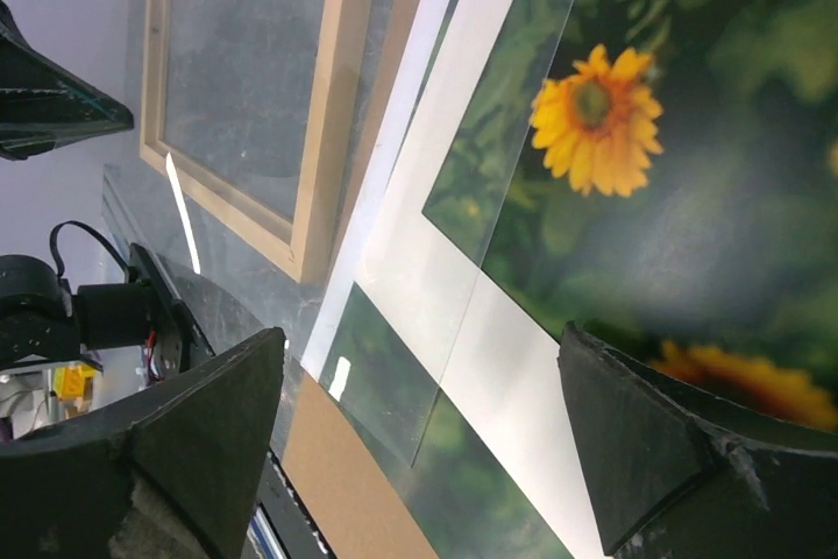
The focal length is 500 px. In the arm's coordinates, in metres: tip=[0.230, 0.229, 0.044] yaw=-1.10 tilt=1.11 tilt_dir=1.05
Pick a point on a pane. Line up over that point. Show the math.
Pane: pixel (244, 41)
Going straight down, the gripper lands at: (498, 327)
Error right in the picture ≈ -0.215 m
Error up in the picture ≈ 0.167 m
Picture right, in the arm's axes = (cos(yaw), sin(yaw)) = (cos(-1.10), sin(-1.10)) = (0.454, -0.891)
Picture up, in the arm's axes = (-sin(yaw), cos(yaw)) = (0.891, 0.454)
Move = error right × picture right + error up × picture up = -0.215 × (0.454, -0.891) + 0.167 × (0.891, 0.454) = (0.051, 0.267) m
Goal = tip + move = (0.230, 0.229) + (0.051, 0.267) = (0.281, 0.496) m
Length of the move = √(0.051² + 0.267²) = 0.272 m
Lined up before the move (within 0.02 m)? 0.272 ≥ 0.02, so no
